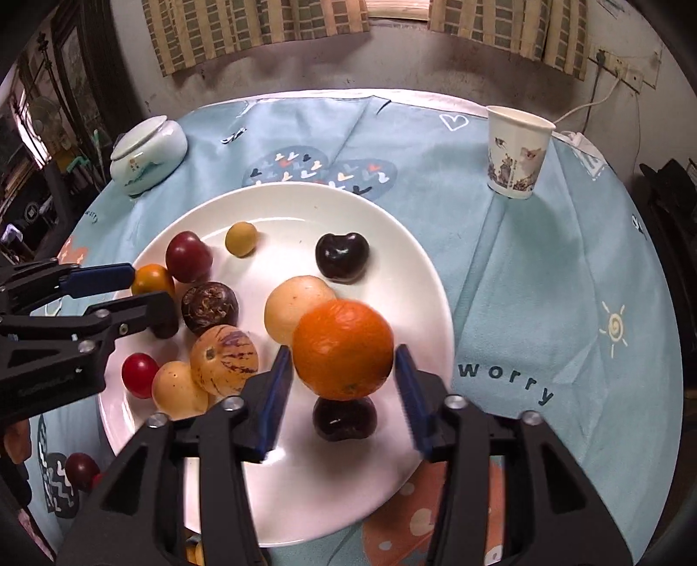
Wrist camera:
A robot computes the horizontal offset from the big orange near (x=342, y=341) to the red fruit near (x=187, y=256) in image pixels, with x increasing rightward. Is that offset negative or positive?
negative
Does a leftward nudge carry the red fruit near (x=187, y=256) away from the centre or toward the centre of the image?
away from the centre
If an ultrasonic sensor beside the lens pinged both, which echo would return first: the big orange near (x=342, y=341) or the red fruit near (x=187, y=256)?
the big orange
